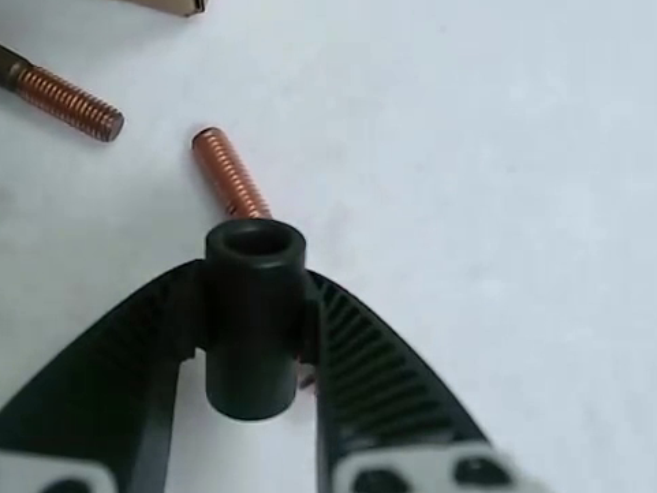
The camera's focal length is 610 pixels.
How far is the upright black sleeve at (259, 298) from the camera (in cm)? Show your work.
Actual span: about 4.1 cm
Edges: (257, 420), (261, 219)
Span in the image = sqrt((261 - 257)^2 + (420 - 219)^2) = 201 px
Depth = focal length * actual span / span in the image = 610 * 4.1 / 201 = 12.4 cm
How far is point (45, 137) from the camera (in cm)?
16.4
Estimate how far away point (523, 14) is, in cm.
17.6
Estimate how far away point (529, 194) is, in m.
0.16
